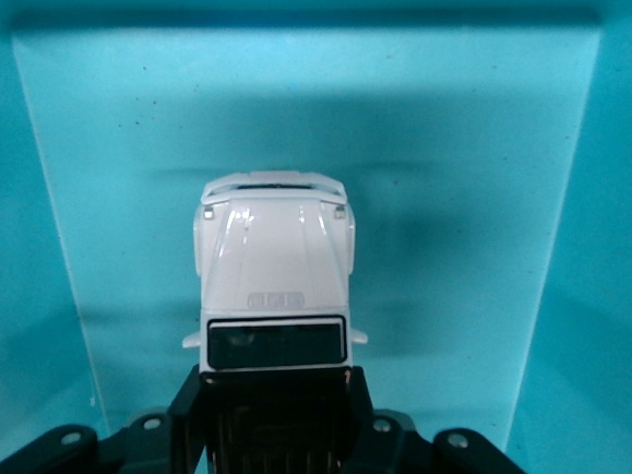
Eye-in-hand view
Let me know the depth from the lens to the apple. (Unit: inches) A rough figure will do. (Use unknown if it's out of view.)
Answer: unknown
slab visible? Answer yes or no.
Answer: No
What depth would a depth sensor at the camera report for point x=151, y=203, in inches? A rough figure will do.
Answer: The camera is 7 inches from point x=151, y=203.
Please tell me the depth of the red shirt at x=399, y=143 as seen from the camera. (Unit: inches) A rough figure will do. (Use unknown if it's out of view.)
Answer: unknown
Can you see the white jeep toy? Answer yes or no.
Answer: Yes
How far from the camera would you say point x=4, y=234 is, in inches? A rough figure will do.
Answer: Roughly 6 inches.
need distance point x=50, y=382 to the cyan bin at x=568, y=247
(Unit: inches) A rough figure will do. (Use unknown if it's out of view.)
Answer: Just about 9 inches.
